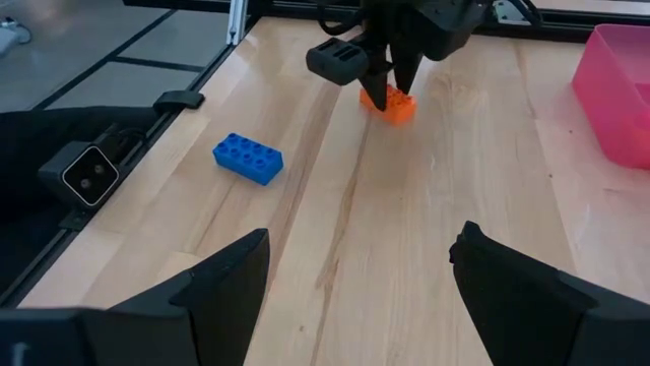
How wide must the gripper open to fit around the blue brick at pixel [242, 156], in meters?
Around 0.036 meters across.
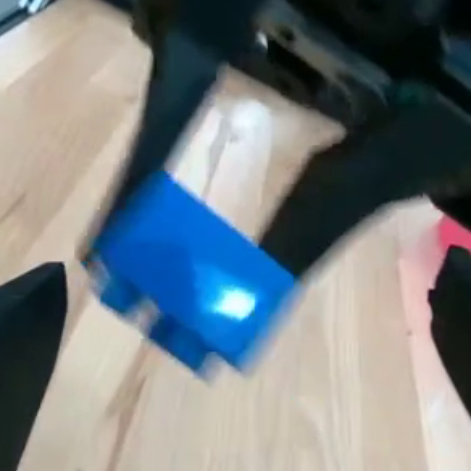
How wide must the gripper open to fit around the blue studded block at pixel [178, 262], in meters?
Around 0.033 meters across.
